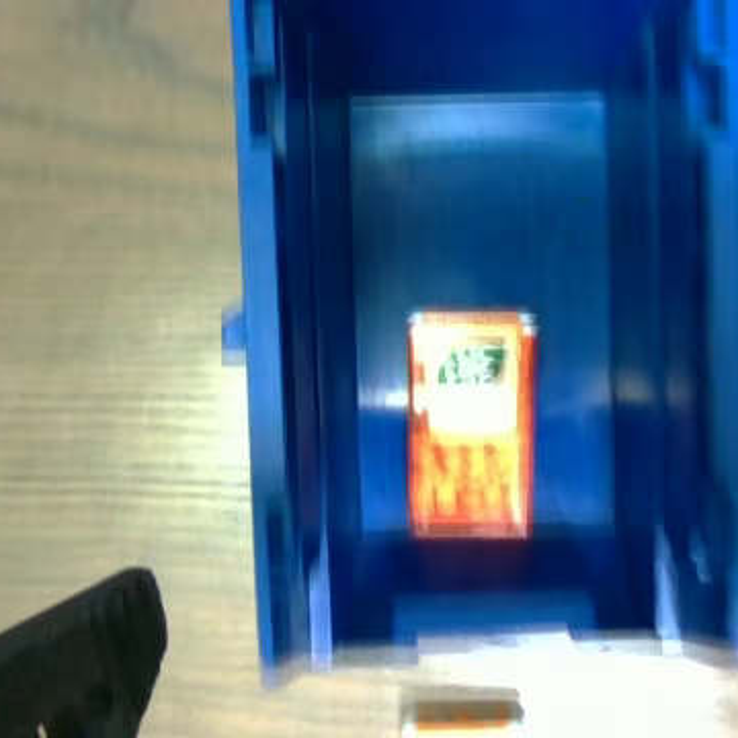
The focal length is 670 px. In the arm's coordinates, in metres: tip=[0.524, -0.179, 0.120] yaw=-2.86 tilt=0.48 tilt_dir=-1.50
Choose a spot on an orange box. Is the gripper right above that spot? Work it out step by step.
Orange box: at (468, 423)
Where the gripper would land: (457, 512)
Error right in the image ≈ 0.003 m
Error up in the image ≈ 0.023 m
Image right, in the arm's axes = (cos(yaw), sin(yaw)) = (cos(-2.86), sin(-2.86)) = (-0.961, -0.278)
Image up, in the arm's axes = (-sin(yaw), cos(yaw)) = (0.278, -0.961)
Move = error right · image right + error up · image up = 0.003 · (-0.961, -0.278) + 0.023 · (0.278, -0.961) = (0.004, -0.023) m
Goal = tip + move = (0.524, -0.179) + (0.004, -0.023) = (0.528, -0.202) m
Distance to move = √(0.004² + (-0.023)²) = 0.023 m
Lined up (within 0.02 m)? 0.023 ≥ 0.02, so no
